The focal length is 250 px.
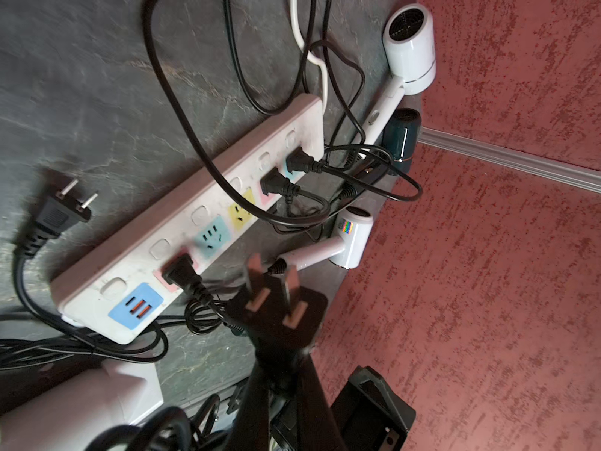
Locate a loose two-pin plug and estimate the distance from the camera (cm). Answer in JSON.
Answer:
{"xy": [70, 207], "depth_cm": 15.1}

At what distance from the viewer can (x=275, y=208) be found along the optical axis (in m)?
0.346

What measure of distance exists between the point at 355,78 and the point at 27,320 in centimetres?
44.4

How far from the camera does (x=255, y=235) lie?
13.86 inches

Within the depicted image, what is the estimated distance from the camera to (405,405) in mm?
251

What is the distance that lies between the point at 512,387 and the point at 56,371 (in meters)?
0.891

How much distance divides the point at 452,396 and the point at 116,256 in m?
0.849

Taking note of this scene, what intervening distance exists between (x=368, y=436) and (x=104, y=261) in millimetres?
284

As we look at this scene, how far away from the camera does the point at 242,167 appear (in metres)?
0.238

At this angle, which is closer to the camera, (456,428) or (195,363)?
(195,363)

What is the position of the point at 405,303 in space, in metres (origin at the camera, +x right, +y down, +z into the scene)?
(0.310, 0.219, 0.790)

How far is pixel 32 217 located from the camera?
5.94 inches

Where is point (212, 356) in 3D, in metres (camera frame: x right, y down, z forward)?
(-0.143, 0.196, 0.395)

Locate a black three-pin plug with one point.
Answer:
(275, 308)

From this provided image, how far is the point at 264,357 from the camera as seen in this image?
7.6 centimetres

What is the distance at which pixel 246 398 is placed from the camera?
7.2cm

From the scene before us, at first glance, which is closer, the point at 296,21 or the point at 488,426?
the point at 296,21

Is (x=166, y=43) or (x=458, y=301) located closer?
(x=166, y=43)

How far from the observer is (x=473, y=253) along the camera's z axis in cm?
74.6
